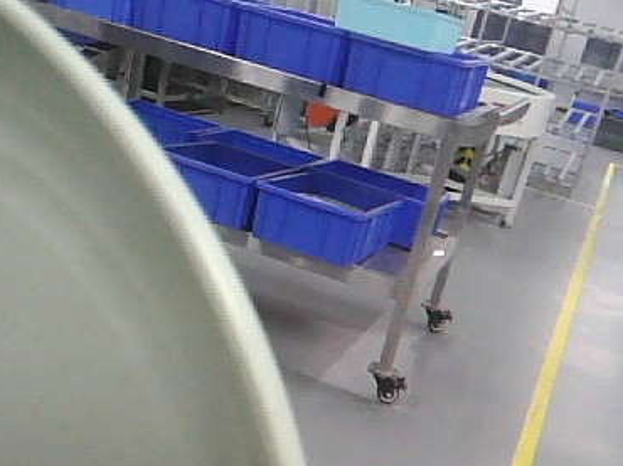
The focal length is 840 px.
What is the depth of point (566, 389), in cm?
279.9
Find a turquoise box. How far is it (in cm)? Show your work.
Position in the image: (398, 17)
Edges: (337, 7), (458, 38)
Size in pixels = sqrt((458 - 337)**2 + (38 - 7)**2) = 125 px
Actual size ~ 31.6 cm
Distance = focal length * actual size / size in pixels = 840 * 31.6 / 125 = 212.4 cm
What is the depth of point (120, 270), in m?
0.129
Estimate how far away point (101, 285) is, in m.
0.132
